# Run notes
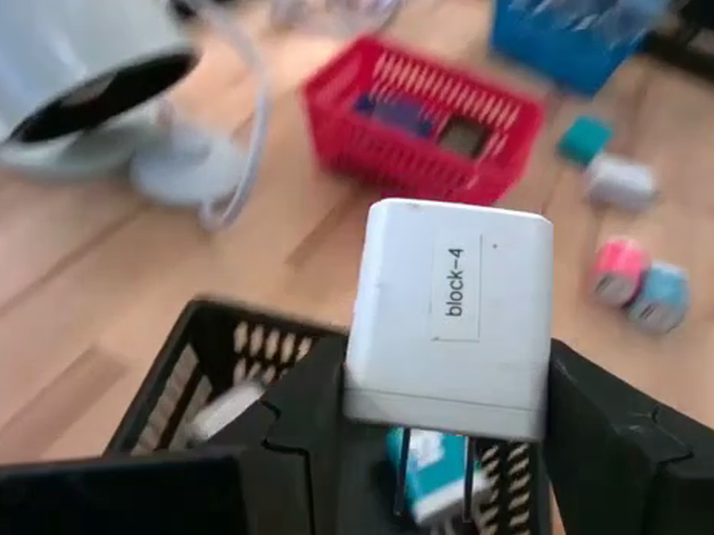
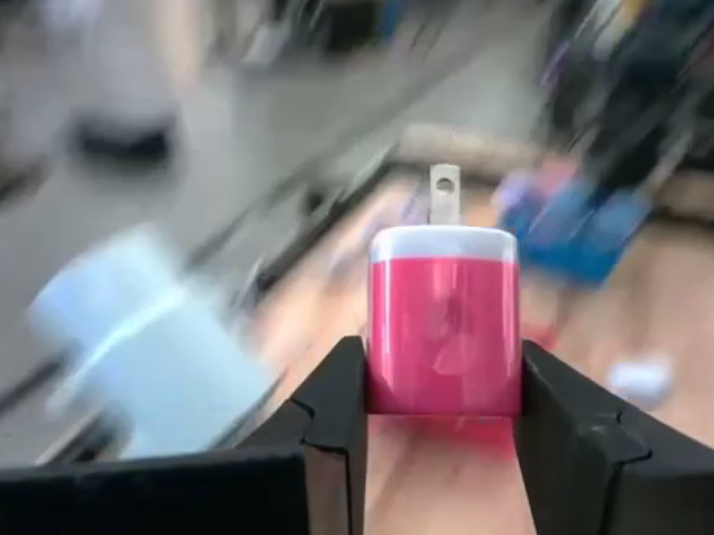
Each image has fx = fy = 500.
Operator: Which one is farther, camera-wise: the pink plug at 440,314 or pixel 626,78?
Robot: pixel 626,78
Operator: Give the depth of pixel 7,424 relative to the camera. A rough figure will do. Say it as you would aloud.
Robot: sixty-one inches
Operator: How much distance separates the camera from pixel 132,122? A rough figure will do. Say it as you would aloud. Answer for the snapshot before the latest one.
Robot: fourteen inches
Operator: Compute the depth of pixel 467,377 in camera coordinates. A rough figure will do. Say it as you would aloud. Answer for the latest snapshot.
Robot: three inches
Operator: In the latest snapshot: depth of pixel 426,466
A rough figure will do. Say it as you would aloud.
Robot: sixteen inches
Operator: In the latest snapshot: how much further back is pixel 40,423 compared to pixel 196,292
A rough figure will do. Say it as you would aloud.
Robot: forty-six inches
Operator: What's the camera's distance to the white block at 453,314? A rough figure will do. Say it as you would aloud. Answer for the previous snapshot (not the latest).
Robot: three inches
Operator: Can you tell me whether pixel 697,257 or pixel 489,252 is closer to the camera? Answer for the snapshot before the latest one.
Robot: pixel 489,252
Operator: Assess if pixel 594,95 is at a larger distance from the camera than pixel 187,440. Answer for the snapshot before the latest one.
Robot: yes
